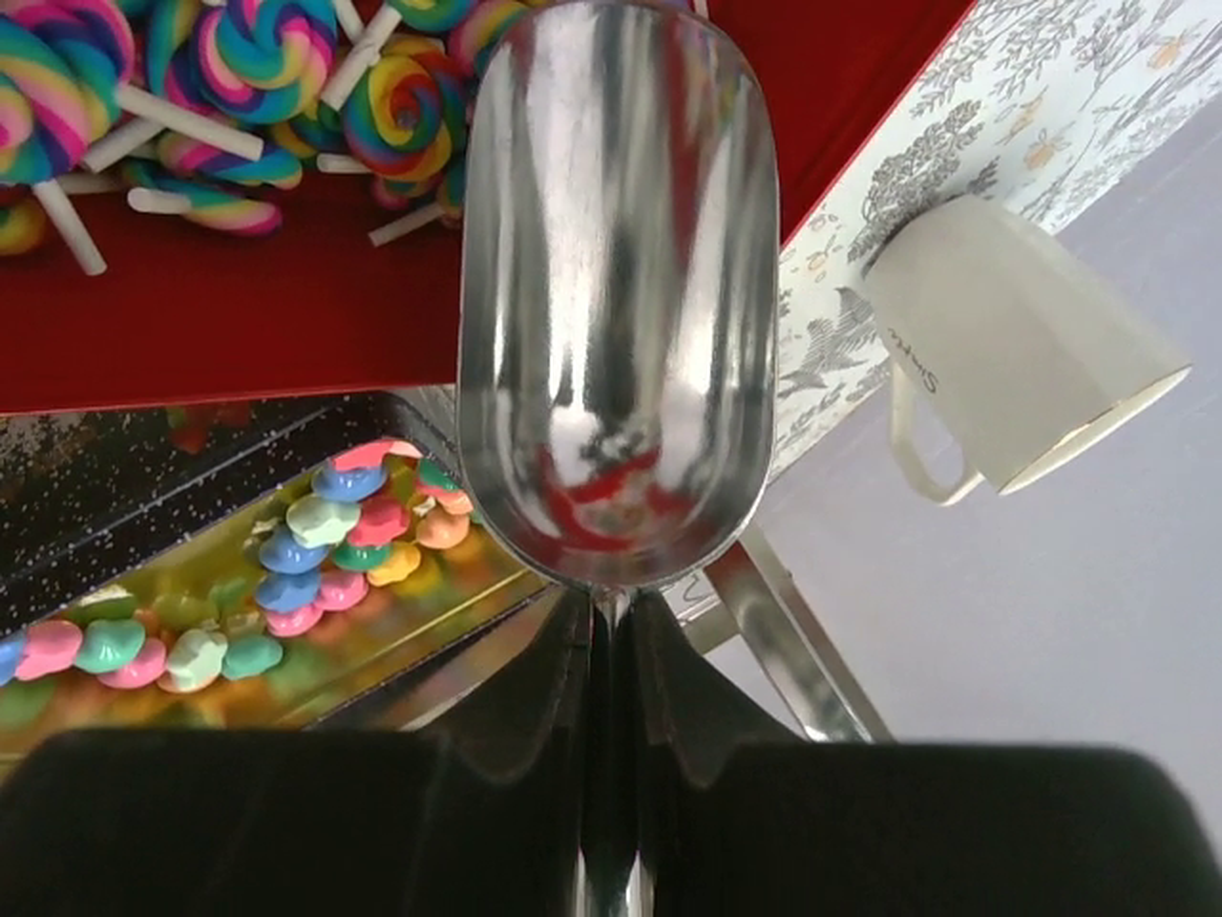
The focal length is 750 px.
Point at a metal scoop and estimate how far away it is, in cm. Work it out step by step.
Pixel: (617, 352)
Edge pixels: (462, 289), (777, 301)
Span in pixels = sqrt((777 - 462)^2 + (301 - 289)^2) = 315 px
Physical span: about 5.2 cm
Distance = focal length * physical span / span in pixels = 750 * 5.2 / 315 = 12.4 cm
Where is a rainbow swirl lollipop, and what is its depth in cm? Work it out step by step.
Pixel: (264, 52)
Edge pixels: (197, 62), (331, 62)
Span in pixels = 331 - 197 = 134 px
Physical span: about 2.2 cm
Distance = focal length * physical span / span in pixels = 750 * 2.2 / 134 = 12.3 cm
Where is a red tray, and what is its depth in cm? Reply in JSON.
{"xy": [197, 316], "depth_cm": 13.1}
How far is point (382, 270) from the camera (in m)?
0.162
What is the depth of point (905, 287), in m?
0.317
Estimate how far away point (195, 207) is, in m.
0.132
